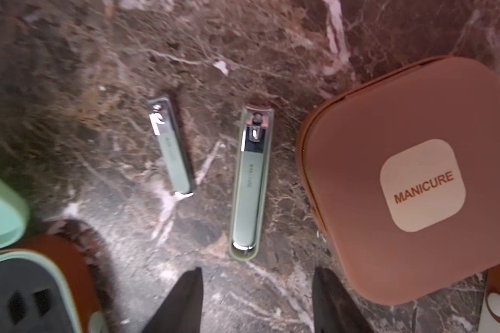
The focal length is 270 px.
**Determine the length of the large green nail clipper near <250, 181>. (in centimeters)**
That's around 8.8 cm.

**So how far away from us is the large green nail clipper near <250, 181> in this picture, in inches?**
Estimated at 6.0 in.

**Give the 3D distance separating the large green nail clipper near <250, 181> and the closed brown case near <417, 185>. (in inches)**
Straight line: 3.4 in.

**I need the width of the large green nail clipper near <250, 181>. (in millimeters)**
18 mm, roughly.

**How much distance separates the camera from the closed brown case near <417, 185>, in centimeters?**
Somewhere near 13.7 cm.

